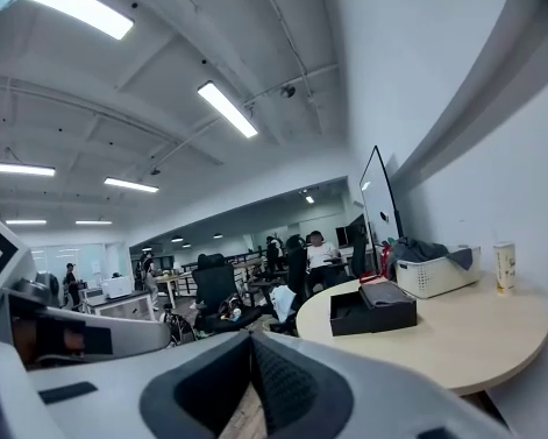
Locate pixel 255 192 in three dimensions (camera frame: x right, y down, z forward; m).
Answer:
(-0.406, -0.601, 3.897)

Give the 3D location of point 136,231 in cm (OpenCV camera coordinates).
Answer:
(-500.4, 28.5, 528.0)

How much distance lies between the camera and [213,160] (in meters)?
4.114

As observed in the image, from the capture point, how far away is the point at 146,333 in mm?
99

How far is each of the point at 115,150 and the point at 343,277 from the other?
15.264 feet

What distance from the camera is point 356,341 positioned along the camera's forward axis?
39.9 centimetres

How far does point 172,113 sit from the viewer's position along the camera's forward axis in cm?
246.1

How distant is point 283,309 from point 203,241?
4.343 metres

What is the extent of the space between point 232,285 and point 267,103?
8.920 feet

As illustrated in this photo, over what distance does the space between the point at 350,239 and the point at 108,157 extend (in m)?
5.999

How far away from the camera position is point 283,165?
372.3 centimetres

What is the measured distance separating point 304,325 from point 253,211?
4769 millimetres

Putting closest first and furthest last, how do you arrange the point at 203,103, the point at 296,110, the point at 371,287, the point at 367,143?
the point at 371,287
the point at 367,143
the point at 203,103
the point at 296,110

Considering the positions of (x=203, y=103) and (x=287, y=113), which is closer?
(x=203, y=103)

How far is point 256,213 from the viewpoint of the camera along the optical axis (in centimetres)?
518.0

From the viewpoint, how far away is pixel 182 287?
14.219 ft

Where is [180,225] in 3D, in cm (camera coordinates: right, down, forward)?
(-267.7, 11.4, 463.4)

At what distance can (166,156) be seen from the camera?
9.252ft

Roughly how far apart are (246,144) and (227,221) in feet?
7.794

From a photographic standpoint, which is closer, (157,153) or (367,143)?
(367,143)

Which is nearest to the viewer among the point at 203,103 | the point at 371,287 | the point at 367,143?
the point at 371,287

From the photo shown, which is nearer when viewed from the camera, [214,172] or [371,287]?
[371,287]

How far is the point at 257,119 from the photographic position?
2.978 metres
